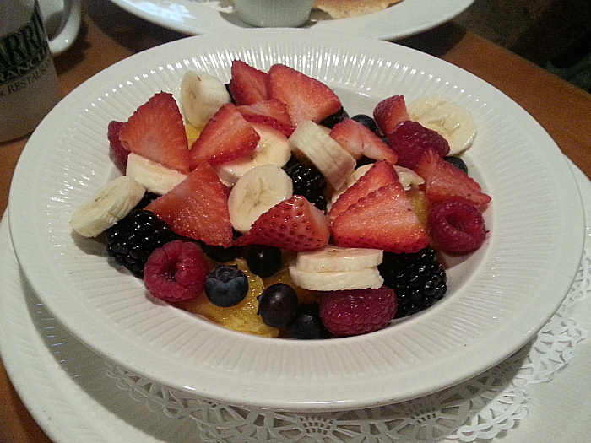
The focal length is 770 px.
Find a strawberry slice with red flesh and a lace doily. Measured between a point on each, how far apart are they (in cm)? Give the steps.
Strawberry slice with red flesh: at (290, 227), depth ≈ 31.2 cm
Lace doily: at (393, 421), depth ≈ 29.9 cm
Gap in the image plane ≈ 8.5 cm
Depth gap = 31.2 - 29.9 = 1.3 cm
Straight-line distance = √(gap in the image plane² + depth gap²) = √(8.5² + 1.3²) = 8.6 cm
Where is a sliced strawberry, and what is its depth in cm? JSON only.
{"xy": [381, 223], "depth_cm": 32.5}
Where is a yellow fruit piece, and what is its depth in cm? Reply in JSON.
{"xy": [238, 311], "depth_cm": 32.1}
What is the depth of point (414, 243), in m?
0.32
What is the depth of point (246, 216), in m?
0.33
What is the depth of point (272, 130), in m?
0.36
